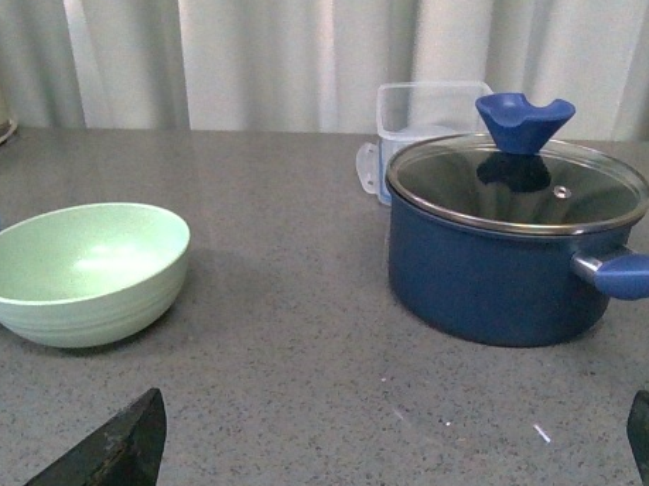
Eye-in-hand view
Prompt: Depth reading at the spot at x=512, y=304?
A. 13.2 inches B. 6.7 inches
Response: A. 13.2 inches

Prompt: Find the distance between the spot at x=354, y=291 and the camera.
A. 16.5 inches B. 8.4 inches C. 32.2 inches D. 63.0 inches
Response: A. 16.5 inches

Prompt: Which one is closer up, the spot at x=127, y=130 or the spot at x=252, y=461?
A. the spot at x=252, y=461 B. the spot at x=127, y=130
Response: A. the spot at x=252, y=461

Prompt: If you measured from the camera, would the spot at x=207, y=238 or the spot at x=211, y=368 be closer?
A. the spot at x=207, y=238 B. the spot at x=211, y=368
Response: B. the spot at x=211, y=368

Prompt: Give the 3D distance separating the spot at x=211, y=368 and the spot at x=512, y=304.
A. 3.3 inches B. 7.4 inches C. 16.2 inches D. 1.5 inches
Response: B. 7.4 inches

